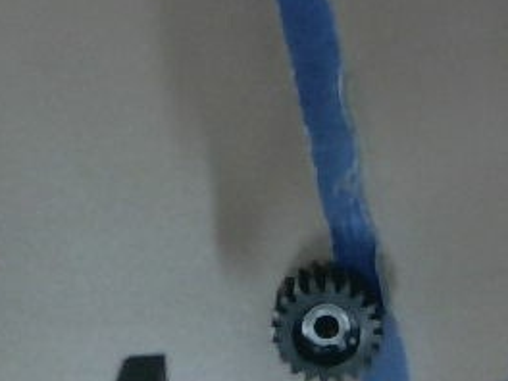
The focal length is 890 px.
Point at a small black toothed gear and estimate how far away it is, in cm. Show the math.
Location: (330, 314)
Endpoints: (328, 262), (328, 380)
Span in pixels = 380 - 262 = 118 px
True span ~ 2.2 cm
Depth = focal length * true span / span in pixels = 890 * 2.2 / 118 = 16.6 cm
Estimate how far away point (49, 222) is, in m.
0.181
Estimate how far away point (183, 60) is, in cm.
17.3
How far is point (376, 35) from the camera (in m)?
0.170
